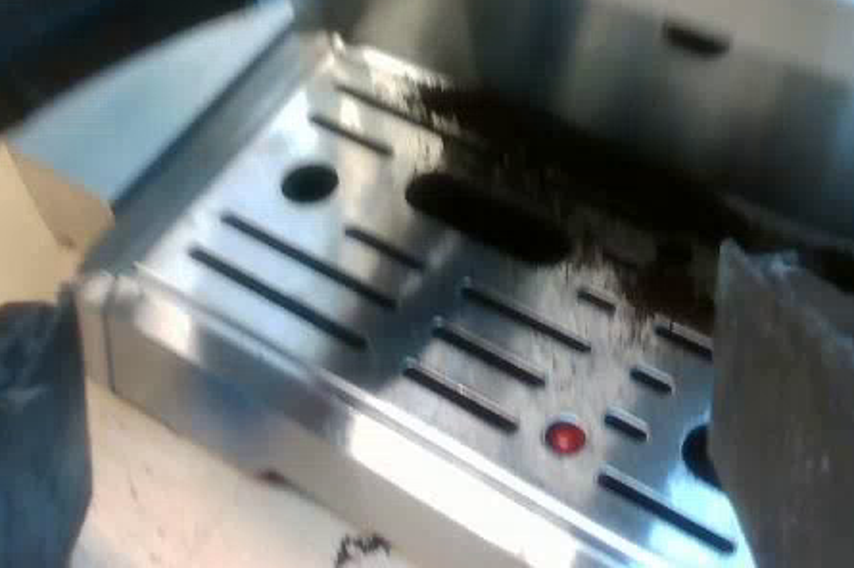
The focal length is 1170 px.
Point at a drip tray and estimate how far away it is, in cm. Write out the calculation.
Position in the image: (444, 352)
Endpoints: (359, 523), (545, 198)
Size in the image = √((545 − 359)² + (523 − 198)²) = 374 px
Physical size ≈ 11.2 cm
Distance from the camera = focal length × physical size / size in the image = 1170 × 11.2 / 374 = 35.0 cm
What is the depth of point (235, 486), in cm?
37.6
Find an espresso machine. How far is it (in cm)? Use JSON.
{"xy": [549, 250], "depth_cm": 35.5}
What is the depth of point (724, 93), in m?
0.335
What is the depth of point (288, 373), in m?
0.337
